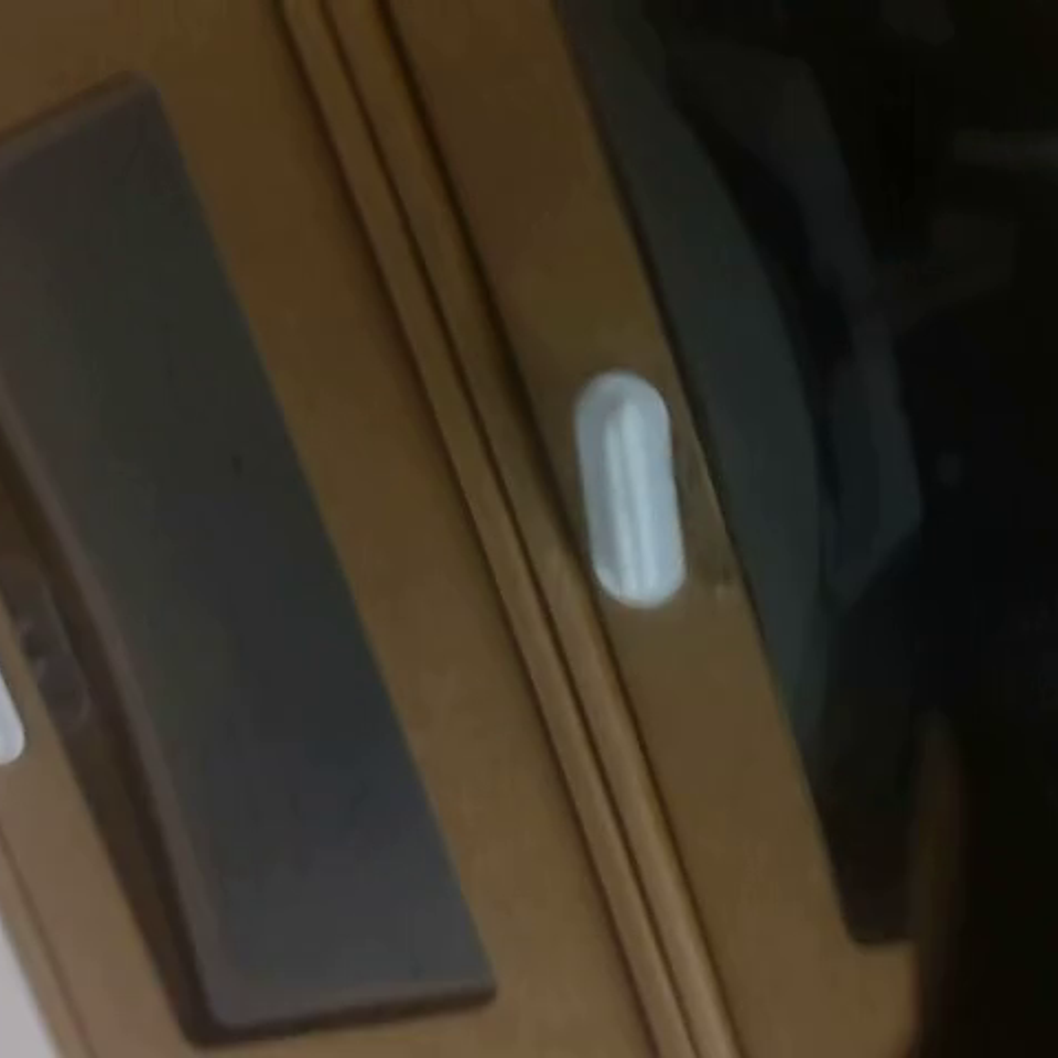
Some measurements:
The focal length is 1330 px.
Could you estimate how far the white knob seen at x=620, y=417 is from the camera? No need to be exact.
Roughly 22 centimetres.

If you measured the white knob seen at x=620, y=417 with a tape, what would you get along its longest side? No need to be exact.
Roughly 4 centimetres.

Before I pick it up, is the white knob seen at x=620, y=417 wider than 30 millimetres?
No.

